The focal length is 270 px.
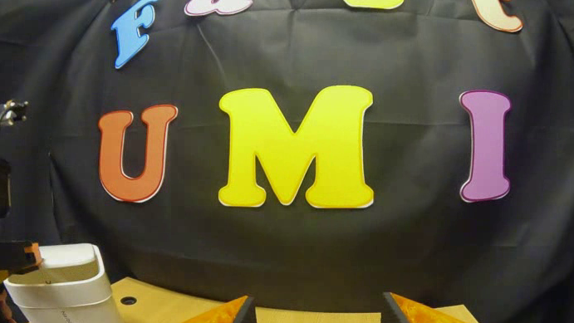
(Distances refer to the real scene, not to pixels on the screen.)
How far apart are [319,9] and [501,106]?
58.4 cm

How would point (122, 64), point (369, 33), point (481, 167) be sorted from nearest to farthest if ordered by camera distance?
point (481, 167)
point (369, 33)
point (122, 64)

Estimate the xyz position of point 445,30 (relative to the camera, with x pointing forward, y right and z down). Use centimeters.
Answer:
(58.5, 44.2, -45.1)

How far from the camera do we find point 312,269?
58.5 cm

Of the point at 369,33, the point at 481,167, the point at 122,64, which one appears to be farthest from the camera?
the point at 122,64

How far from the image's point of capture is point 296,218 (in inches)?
22.74

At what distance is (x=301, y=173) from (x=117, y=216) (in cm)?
55.4

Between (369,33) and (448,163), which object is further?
(369,33)

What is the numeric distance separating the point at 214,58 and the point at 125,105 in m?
0.302

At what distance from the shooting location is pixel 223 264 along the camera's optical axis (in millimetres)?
616

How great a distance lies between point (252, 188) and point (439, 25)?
2.437ft

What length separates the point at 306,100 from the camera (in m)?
0.597

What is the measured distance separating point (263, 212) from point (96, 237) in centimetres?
58.6

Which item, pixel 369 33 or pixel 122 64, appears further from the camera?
pixel 122 64

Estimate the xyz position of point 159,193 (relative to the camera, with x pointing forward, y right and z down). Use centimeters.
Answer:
(63.7, -33.6, 8.7)

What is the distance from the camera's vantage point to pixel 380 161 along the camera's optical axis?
0.553 metres

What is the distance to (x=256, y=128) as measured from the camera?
603 millimetres

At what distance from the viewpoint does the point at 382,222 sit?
547mm

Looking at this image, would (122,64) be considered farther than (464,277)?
Yes

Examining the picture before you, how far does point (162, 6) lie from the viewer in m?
0.709

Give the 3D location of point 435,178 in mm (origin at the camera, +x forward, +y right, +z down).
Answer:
(527, 332, 38)

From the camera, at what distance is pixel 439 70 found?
22.19 inches

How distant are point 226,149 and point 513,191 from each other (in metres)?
0.730
